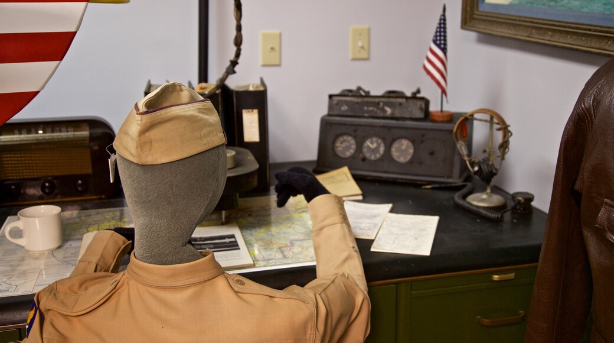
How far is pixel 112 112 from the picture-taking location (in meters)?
1.92

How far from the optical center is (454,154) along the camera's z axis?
1.78 metres

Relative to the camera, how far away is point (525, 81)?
1719 mm

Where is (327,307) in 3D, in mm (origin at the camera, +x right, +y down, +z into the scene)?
(33, 219, 1004)

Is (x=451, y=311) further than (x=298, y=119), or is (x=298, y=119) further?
(x=298, y=119)

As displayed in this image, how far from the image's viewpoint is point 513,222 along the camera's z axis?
60.6 inches

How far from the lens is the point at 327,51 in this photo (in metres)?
2.05

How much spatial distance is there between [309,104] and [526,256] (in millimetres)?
943

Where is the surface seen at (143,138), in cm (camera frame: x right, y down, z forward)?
(-23, -5, 87)

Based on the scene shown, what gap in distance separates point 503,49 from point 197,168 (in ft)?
4.01

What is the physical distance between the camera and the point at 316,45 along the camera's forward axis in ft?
6.70

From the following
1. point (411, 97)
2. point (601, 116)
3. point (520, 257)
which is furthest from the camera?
point (411, 97)

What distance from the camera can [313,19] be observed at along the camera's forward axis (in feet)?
6.62

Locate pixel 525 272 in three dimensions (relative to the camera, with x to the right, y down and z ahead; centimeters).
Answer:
(50, 23, 142)

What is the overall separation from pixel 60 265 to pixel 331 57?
1124 mm

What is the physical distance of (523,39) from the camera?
5.36ft

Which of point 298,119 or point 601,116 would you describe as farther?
point 298,119

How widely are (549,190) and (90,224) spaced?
1168mm

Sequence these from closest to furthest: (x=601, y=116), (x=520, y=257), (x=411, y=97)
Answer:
(x=601, y=116) → (x=520, y=257) → (x=411, y=97)

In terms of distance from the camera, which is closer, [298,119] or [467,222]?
[467,222]

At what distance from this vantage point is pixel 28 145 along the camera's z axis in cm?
160

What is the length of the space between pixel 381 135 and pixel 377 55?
38 cm

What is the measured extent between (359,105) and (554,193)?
2.95ft
